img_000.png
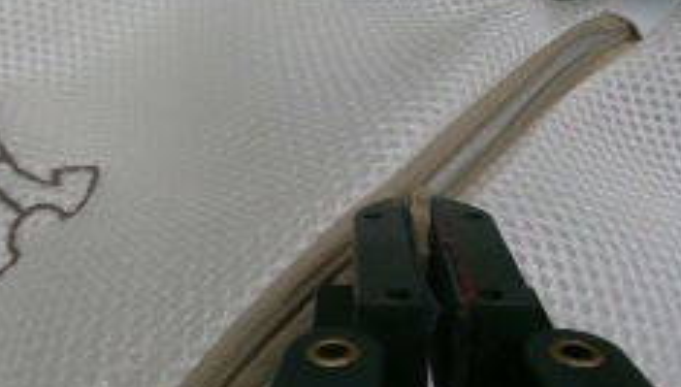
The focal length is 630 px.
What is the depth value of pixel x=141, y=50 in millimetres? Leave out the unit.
240
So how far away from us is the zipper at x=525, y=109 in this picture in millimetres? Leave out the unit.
178
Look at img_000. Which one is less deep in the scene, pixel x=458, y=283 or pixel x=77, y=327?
pixel x=458, y=283
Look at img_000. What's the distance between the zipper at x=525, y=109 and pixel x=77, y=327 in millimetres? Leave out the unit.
129
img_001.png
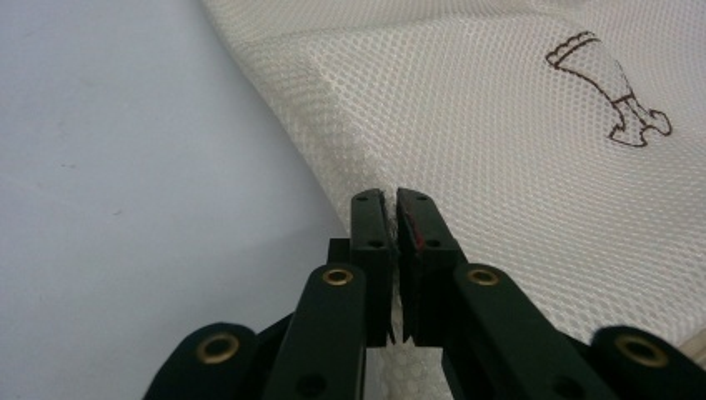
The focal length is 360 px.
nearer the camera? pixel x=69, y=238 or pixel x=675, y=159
pixel x=69, y=238
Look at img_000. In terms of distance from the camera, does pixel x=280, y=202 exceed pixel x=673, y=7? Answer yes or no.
no
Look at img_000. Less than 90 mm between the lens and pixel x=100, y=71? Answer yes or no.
no
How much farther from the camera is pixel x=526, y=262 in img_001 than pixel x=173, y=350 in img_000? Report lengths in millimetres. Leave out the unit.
23
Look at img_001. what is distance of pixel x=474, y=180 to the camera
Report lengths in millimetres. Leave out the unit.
168
